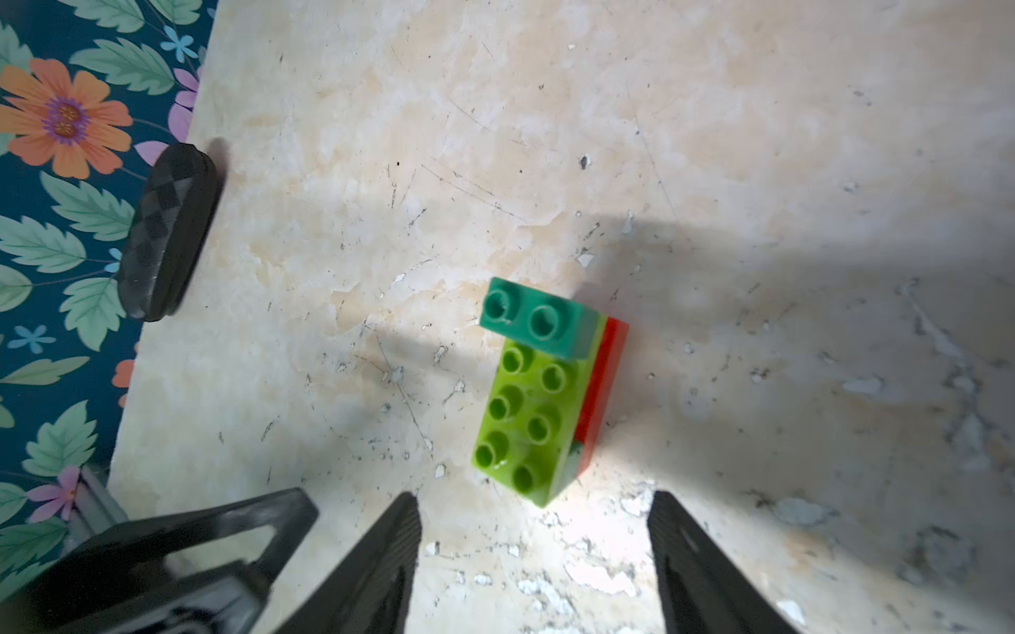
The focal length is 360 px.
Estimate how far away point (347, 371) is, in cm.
23.2
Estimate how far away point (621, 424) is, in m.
0.151
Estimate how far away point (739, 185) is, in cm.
14.2
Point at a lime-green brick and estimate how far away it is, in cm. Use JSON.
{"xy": [541, 384], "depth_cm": 11.3}
